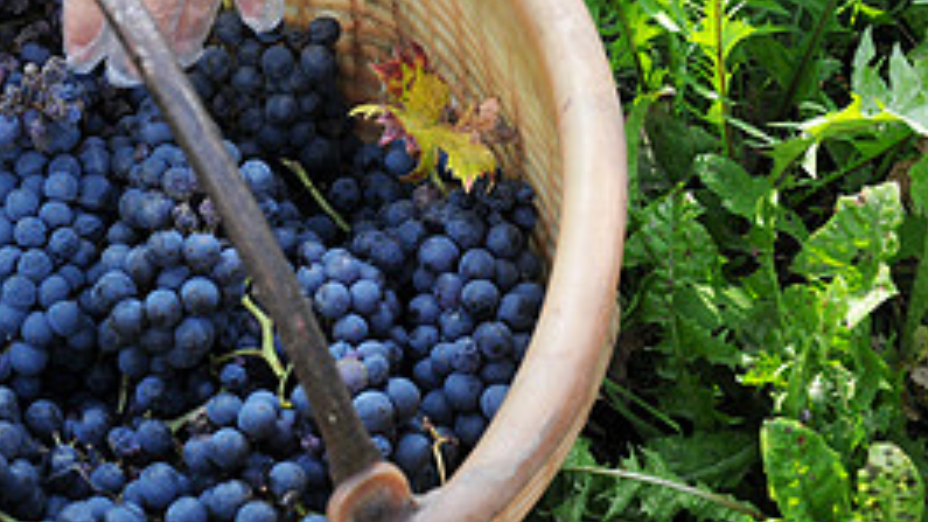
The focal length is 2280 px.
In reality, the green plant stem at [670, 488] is 0.3 cm wide.
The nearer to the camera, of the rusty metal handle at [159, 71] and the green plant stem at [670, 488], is the rusty metal handle.
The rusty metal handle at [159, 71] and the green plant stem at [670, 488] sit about 29.7 cm from each other.
